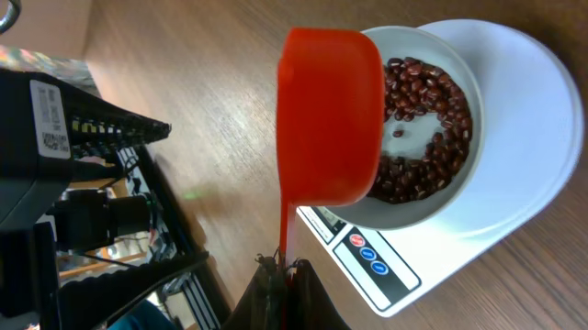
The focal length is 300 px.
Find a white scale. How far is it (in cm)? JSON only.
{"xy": [395, 262], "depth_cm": 23.9}
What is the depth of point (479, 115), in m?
0.154
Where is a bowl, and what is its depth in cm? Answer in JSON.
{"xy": [401, 41], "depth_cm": 18.0}
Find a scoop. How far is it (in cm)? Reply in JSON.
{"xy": [329, 115], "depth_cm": 8.3}
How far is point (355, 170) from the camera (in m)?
0.085
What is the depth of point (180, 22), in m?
0.471
